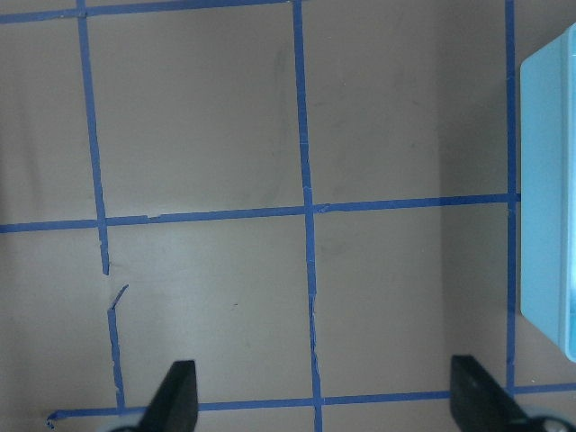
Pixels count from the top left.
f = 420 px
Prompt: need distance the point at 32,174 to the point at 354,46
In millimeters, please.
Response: Roughly 403 millimeters.

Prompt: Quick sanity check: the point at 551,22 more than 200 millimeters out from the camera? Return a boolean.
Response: True

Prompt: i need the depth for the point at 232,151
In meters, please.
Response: Its depth is about 0.486 meters.

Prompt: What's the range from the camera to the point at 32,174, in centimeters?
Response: Around 49.0 centimeters.

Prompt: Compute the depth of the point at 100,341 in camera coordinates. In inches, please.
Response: About 20.2 inches from the camera.

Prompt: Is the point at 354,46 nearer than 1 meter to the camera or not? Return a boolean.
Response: True

